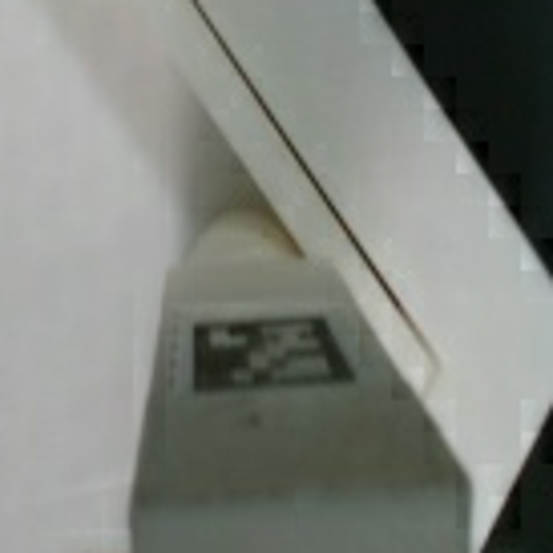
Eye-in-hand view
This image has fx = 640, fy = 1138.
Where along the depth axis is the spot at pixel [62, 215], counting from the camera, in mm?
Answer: Estimated at 142 mm.
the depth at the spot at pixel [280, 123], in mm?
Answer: Roughly 118 mm.
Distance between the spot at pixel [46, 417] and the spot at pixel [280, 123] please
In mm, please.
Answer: They're about 71 mm apart.
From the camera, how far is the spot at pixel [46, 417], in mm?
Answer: The spot at pixel [46, 417] sits about 147 mm away.
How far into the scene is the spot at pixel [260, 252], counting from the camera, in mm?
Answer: 133 mm, roughly.
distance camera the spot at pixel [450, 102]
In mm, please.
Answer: Estimated at 150 mm.
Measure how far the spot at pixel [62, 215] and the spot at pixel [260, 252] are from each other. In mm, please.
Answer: About 46 mm, straight-line.
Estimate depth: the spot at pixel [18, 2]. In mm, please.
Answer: About 136 mm from the camera.
